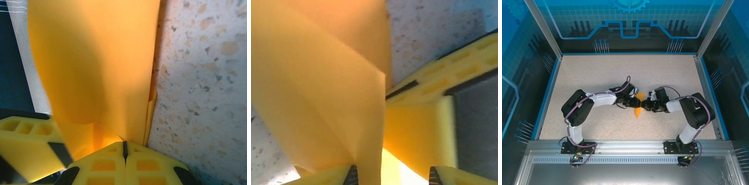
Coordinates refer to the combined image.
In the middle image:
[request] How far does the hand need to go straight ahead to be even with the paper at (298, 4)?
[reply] roughly 3.2 centimeters
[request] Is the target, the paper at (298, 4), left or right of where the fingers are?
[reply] left
